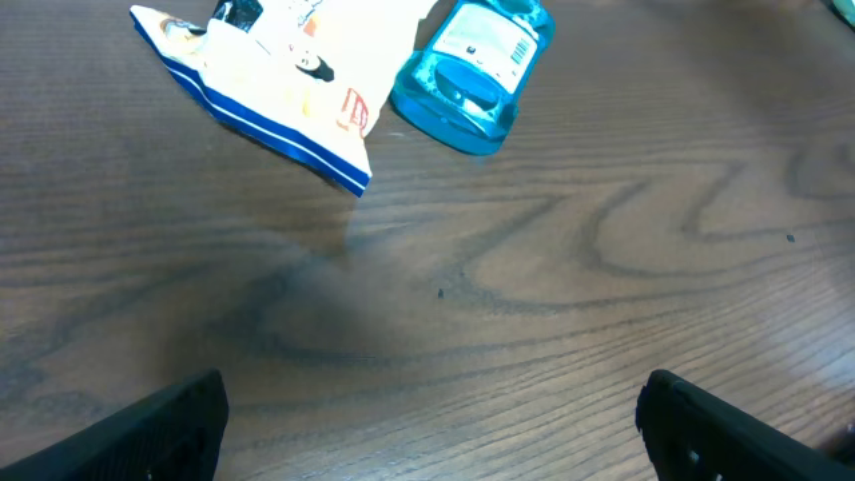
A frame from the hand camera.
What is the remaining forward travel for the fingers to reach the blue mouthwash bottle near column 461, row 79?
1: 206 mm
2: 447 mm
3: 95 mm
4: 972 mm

1

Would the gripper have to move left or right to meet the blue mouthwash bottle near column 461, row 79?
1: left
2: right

2

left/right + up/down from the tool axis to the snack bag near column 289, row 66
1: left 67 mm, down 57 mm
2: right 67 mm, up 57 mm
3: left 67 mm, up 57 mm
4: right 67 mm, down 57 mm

3

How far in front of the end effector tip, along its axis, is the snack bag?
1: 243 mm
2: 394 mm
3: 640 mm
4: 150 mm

4

